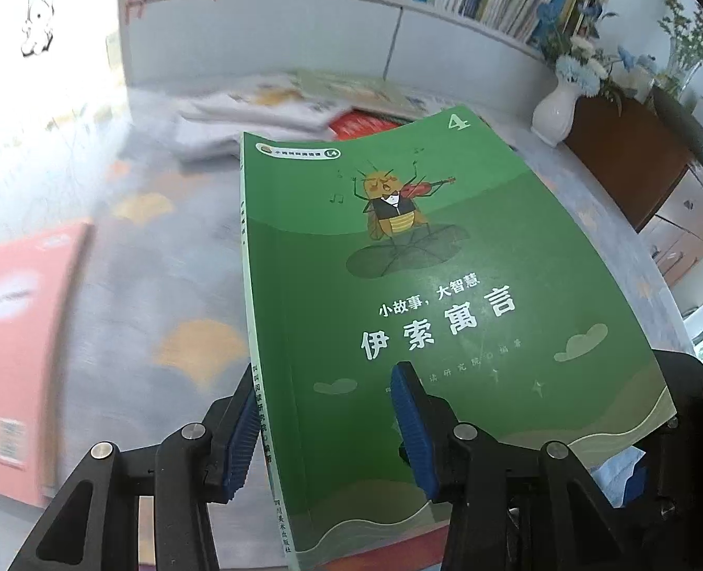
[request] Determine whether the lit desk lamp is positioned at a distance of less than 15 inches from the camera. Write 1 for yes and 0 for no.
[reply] not in frame
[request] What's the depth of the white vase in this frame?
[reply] 21.3 inches
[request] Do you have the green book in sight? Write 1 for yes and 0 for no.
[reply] 1
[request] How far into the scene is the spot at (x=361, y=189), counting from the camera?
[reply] 8.4 inches
